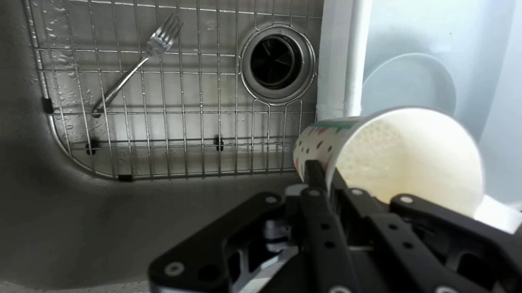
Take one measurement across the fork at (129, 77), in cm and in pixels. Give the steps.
Actual size ≈ 18.9 cm
Edges: (95, 117), (179, 20)
Size in pixels = √((179 − 95)² + (117 − 20)²) = 128 px
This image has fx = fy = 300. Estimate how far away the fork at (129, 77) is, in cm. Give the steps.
Distance = focal length × actual size / size in pixels = 300 × 18.9 / 128 = 44.3 cm
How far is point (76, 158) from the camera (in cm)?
44.6
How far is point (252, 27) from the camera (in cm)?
44.8
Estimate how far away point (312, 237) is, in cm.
9.1
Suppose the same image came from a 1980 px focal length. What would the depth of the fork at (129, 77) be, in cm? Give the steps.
Distance = focal length × actual size / size in pixels = 1980 × 18.9 / 128 = 292.4 cm
